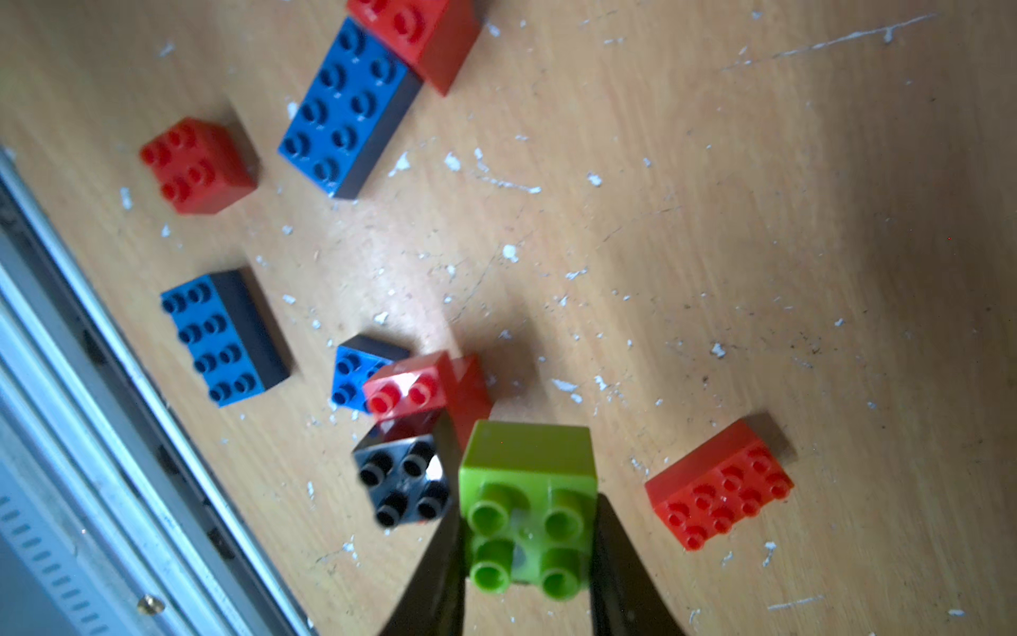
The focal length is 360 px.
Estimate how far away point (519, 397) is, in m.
0.20
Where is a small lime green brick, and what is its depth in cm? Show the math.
Pixel: (527, 471)
Edge pixels: (460, 505), (595, 515)
Span in pixels = sqrt((595 - 460)**2 + (515 - 505)**2) = 135 px
Physical span ~ 3.1 cm
Distance = focal length * physical span / span in pixels = 360 * 3.1 / 135 = 8.3 cm
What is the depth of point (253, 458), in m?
0.22
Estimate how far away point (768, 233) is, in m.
0.17
